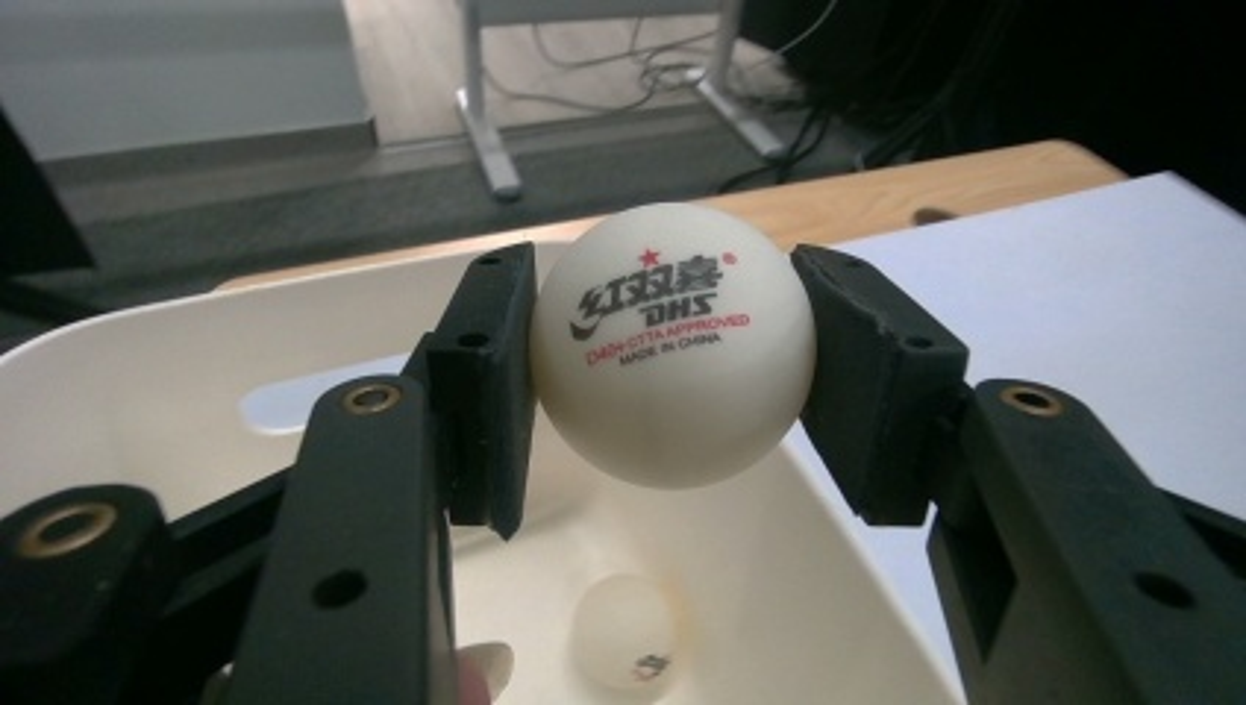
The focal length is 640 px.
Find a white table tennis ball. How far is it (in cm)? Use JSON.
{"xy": [671, 315], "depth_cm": 9.2}
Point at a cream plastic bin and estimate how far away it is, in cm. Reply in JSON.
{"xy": [130, 389], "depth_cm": 17.5}
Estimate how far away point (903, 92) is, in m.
1.71
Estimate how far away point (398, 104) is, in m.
1.79
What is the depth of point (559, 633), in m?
0.25
